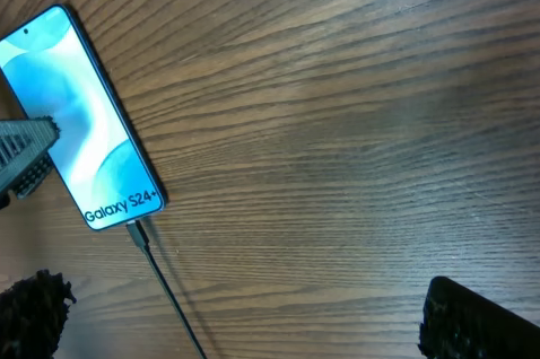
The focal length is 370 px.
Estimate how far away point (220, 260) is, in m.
0.275
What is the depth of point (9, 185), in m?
0.230
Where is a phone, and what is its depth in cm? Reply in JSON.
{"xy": [50, 64], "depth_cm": 26.4}
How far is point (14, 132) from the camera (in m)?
0.229
